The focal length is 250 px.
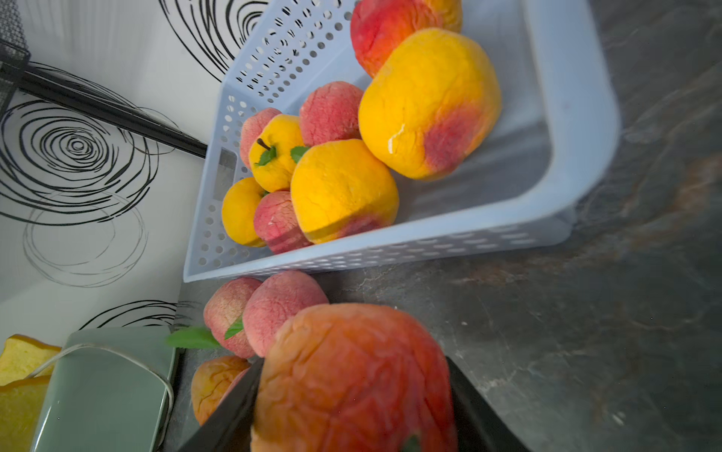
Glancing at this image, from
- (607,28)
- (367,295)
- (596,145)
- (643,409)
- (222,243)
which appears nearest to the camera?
(596,145)

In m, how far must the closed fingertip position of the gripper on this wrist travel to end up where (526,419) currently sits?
0.086

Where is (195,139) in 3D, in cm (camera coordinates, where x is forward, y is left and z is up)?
(72.3, 45.2, 22.5)

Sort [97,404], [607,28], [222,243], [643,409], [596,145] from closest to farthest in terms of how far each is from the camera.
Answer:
[596,145] < [643,409] < [607,28] < [222,243] < [97,404]

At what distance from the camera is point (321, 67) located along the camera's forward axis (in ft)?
1.021

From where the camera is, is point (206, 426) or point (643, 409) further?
point (643, 409)

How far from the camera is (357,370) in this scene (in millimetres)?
65

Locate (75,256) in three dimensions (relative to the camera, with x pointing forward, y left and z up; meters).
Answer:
(0.548, 0.605, -0.066)

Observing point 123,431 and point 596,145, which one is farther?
point 123,431

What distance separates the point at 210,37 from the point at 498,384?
0.586m

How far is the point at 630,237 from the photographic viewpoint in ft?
0.338

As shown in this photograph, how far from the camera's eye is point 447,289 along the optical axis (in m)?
0.151

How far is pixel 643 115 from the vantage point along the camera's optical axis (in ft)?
0.354

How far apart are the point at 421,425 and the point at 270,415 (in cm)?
3.8

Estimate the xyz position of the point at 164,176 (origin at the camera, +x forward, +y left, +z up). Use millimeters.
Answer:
(677, 507, 120)

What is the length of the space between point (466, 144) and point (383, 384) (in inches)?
4.44

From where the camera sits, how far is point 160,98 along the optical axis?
0.587 meters

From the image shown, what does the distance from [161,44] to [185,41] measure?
5.1 cm

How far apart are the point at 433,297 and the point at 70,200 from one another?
78.6 centimetres

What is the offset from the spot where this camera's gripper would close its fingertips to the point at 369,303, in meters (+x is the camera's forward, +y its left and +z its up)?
(0.096, -0.011, -0.005)

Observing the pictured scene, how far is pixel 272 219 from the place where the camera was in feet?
0.700

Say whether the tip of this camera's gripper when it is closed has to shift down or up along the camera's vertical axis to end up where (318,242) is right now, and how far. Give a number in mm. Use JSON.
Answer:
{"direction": "up", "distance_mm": 40}

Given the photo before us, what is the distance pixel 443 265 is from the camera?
0.156m

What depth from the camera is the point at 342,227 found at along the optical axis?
0.487ft

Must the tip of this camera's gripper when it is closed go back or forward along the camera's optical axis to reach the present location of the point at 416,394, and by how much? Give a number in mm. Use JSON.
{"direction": "back", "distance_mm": 30}

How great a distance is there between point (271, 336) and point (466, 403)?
0.137m

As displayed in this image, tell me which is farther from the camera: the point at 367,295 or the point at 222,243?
the point at 222,243
